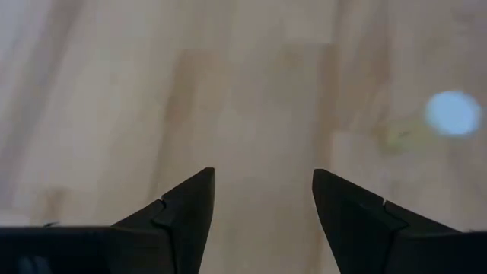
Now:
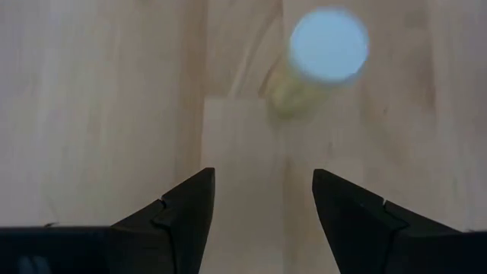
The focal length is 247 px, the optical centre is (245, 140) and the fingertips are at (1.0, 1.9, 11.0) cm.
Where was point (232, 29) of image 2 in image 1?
[354, 86]
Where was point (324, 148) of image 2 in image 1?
[421, 178]
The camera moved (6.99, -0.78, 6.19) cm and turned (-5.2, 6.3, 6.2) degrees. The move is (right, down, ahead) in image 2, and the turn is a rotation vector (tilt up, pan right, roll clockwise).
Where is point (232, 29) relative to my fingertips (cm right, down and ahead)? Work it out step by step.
Match in image 1: (354, 86)
Lens distortion: small
Without the rotation = (354, 86) rotated by (5.2, -6.3, -6.2) degrees = (318, 55)
Parallax in x = 318 − 232 = 86 px
Pixels from centre = 318 − 245 = 73 px
Depth = (focal length × move right − pixels from centre × move ahead) / parallax = (247 × 6.99 − 73 × 6.19) / 86 = (1726.53 − 451.87) / 86 = 1274.66 / 86 = 14.8 cm
Right of the camera = (x − centre x) × depth / focal length = (232 − 245) × 14.8 / 247 = -0.8 cm
Down from the camera = (y − centre y) × depth / focal length = (29 − 140) × 14.8 / 247 = -6.7 cm
Offset = (right, down, depth) − fingertips = (-0.8, -6.7, 14.8) − (1.0, 1.9, 11.0) = (-1.8, -8.6, 3.8) cm
Between the fingers? no
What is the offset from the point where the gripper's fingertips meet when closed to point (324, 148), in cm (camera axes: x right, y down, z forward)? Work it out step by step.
Match in image 1: (421, 178)
Lens distortion: small
Without the rotation = (421, 178) rotated by (5.2, -6.3, -6.2) degrees = (384, 137)
Parallax in x = 384 − 324 = 60 px
Pixels from centre = 384 − 245 = 139 px
Depth = (focal length × move right − pixels from centre × move ahead) / parallax = (247 × 6.99 − 139 × 6.19) / 60 = (1726.53 − 860.41) / 60 = 866.12 / 60 = 14.4 cm
Right of the camera = (x − centre x) × depth / focal length = (324 − 245) × 14.4 / 247 = 4.6 cm
Down from the camera = (y − centre y) × depth / focal length = (148 − 140) × 14.4 / 247 = 0.5 cm
Offset = (right, down, depth) − fingertips = (4.6, 0.5, 14.4) − (1.0, 1.9, 11.0) = (3.6, -1.4, 3.4) cm
Between the fingers? no
